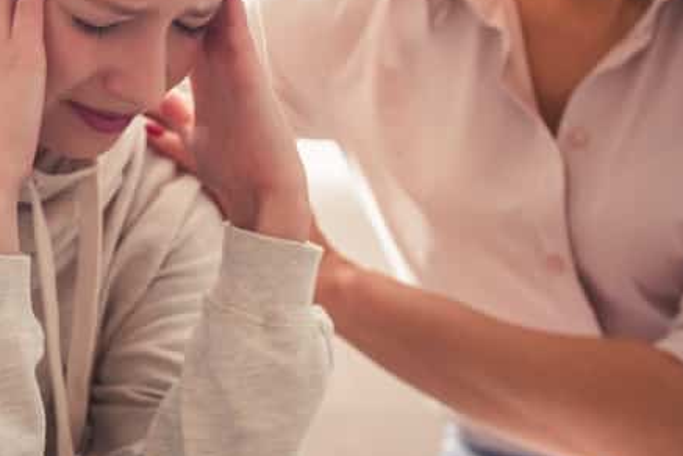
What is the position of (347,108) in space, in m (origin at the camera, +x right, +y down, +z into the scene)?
(0.01, -0.11, 1.71)

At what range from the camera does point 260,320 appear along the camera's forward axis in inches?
50.2

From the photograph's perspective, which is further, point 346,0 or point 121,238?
point 346,0

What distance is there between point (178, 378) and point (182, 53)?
0.77ft

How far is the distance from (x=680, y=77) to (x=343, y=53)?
31 cm

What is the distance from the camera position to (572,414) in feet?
5.22

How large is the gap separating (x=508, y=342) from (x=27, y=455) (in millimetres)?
550

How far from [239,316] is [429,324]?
356 millimetres

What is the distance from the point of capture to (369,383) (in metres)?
1.98

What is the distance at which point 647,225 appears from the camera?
5.44 ft

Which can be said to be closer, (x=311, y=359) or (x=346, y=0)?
(x=311, y=359)

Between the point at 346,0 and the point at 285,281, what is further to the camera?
the point at 346,0

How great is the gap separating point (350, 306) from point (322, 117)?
21cm

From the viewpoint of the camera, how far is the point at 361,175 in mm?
1723

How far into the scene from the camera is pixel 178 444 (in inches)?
50.1

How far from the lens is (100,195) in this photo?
4.45 feet

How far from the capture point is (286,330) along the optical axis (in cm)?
128

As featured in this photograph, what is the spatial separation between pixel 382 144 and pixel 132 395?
0.43 m

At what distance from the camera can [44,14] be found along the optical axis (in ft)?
3.94

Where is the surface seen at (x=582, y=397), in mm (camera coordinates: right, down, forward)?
(207, 146, 1583)

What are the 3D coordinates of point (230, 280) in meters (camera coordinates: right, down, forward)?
(-0.08, 0.04, 1.28)
